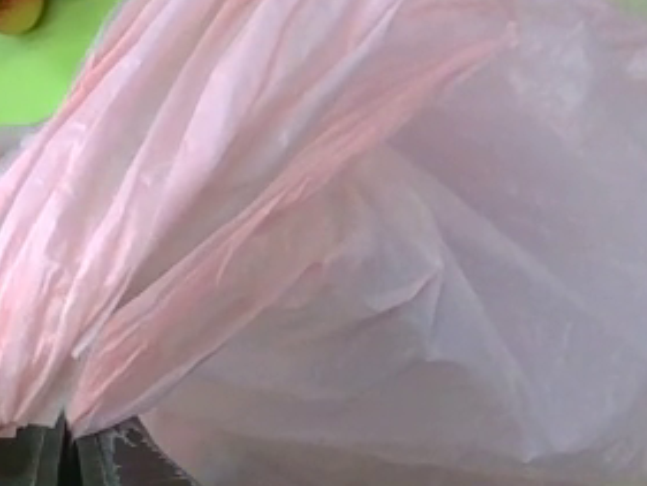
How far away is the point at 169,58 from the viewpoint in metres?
0.11

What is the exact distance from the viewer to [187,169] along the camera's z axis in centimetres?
11.1

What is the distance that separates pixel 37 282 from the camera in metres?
0.11

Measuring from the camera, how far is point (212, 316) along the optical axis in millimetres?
121

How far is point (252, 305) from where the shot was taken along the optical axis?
12.9cm

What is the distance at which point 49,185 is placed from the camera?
0.356ft

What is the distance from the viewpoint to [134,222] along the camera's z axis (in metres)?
0.11

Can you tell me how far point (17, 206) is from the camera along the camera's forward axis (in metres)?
0.11

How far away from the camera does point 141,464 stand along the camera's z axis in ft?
0.33
